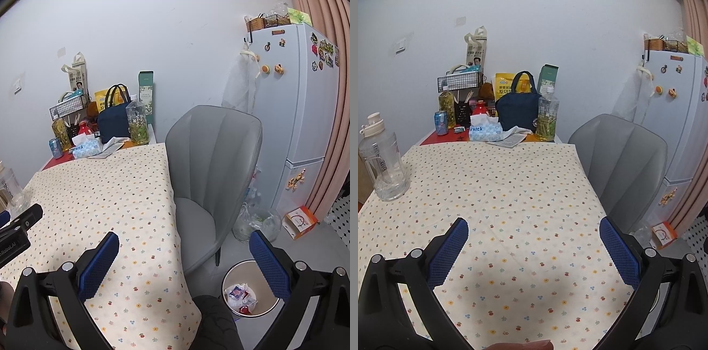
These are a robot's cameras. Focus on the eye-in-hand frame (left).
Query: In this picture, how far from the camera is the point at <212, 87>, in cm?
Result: 103.7
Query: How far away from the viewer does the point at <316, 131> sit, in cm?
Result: 70.8
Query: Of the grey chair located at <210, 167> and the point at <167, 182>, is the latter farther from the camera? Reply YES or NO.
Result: NO.
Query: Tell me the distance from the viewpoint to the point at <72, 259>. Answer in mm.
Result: 276
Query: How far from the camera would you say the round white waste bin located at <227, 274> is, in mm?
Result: 510
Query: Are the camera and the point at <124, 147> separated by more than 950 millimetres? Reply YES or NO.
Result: NO.
